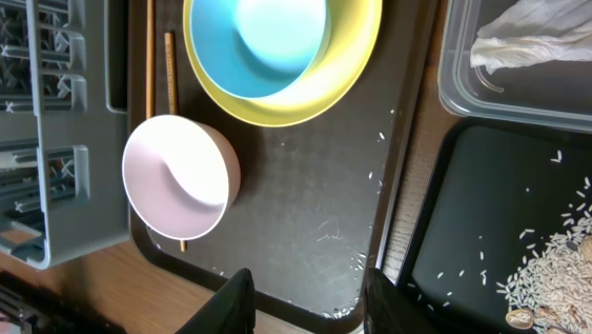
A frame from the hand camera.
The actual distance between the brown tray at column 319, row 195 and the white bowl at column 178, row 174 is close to 6.3 inches.
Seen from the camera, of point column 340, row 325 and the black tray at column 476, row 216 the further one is point column 340, row 325.
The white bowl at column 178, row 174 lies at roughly 14.7 inches from the camera.
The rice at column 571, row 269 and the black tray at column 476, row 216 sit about 2.8 inches from each other.
